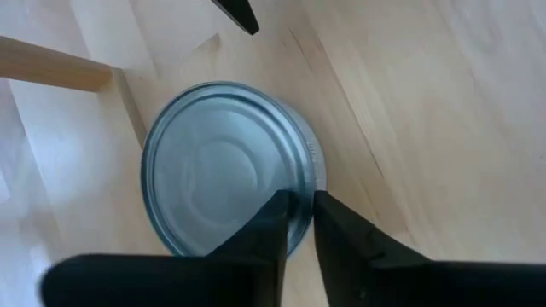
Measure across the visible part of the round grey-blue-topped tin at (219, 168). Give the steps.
Actual size ≈ 8.2 cm
Edges: (142, 168), (325, 168)
Size in the image = 325 - 142 = 183 px
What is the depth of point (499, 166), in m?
0.100
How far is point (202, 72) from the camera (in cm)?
14.2
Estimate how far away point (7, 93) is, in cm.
20.1
